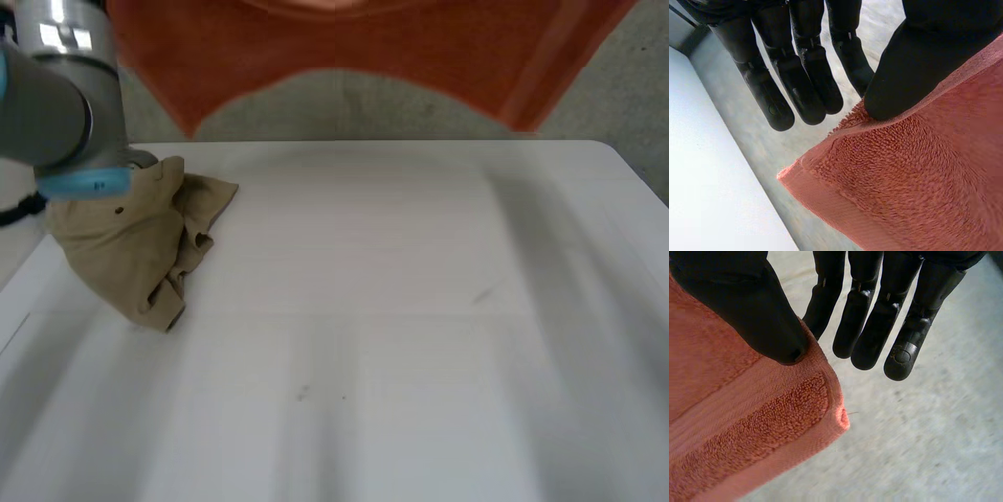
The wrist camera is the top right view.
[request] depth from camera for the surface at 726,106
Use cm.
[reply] The camera is 87.7 centimeters from the surface at 726,106.
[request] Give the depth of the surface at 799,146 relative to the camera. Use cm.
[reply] About 67.4 centimeters.
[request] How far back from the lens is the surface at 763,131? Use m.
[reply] Its depth is about 0.762 meters.
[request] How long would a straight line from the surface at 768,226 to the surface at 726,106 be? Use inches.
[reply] roughly 21.9 inches
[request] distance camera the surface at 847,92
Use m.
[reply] Depth: 0.670 meters.
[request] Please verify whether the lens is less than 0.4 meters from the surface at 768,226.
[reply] Nope
